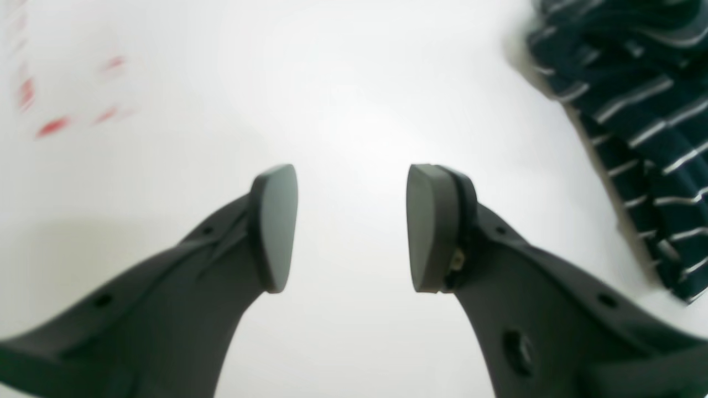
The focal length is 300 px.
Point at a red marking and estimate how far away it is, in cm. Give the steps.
Location: (57, 123)
Opposite edges: (36, 135), (68, 119)
Apparent size = √((68 - 36)² + (135 - 119)²) = 36 px
Physical size ≈ 2.7 cm
Distance = focal length · physical size / apparent size = 300 · 2.7 / 36 = 22.5 cm
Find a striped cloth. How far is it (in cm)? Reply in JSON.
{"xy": [618, 48], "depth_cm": 23.4}
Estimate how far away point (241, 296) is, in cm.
8.6
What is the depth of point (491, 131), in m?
0.24
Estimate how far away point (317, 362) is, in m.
0.22
